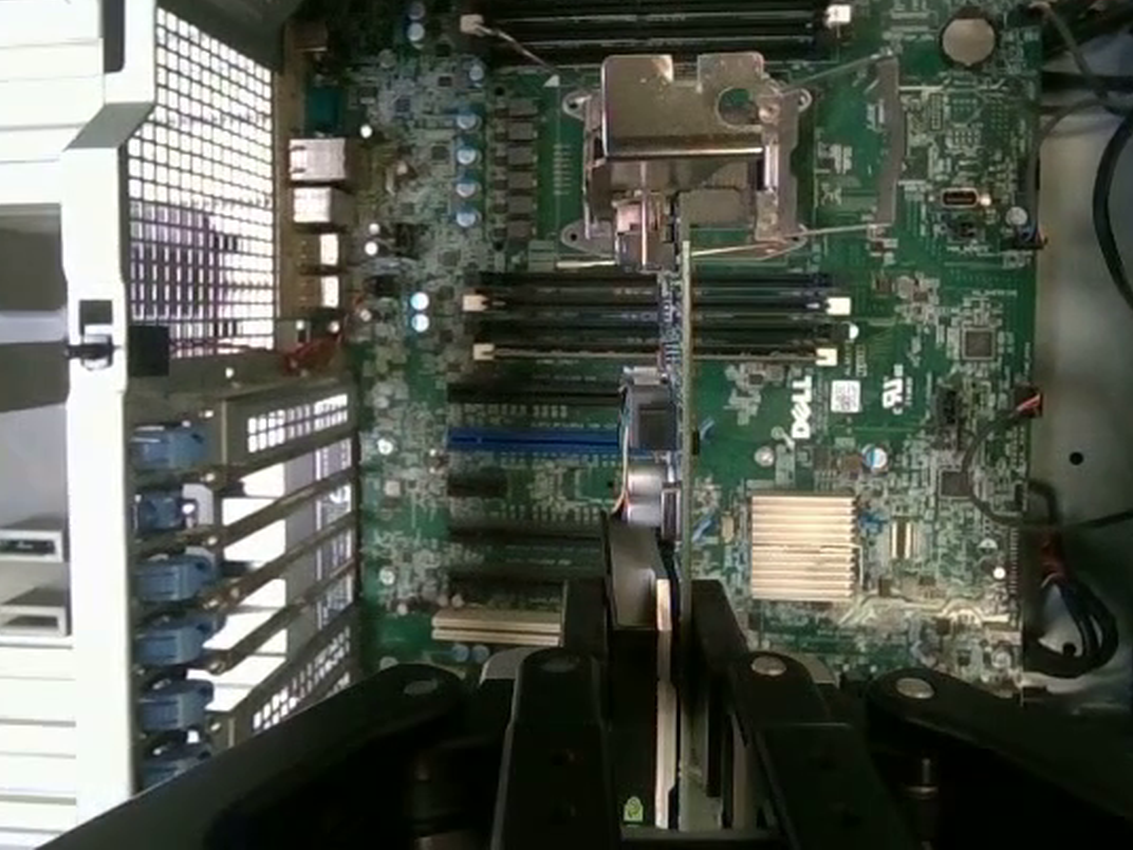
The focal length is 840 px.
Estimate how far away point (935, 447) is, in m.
0.339
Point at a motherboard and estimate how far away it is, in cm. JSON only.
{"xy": [863, 343], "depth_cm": 34.1}
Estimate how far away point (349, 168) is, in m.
0.342
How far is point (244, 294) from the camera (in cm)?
30.8
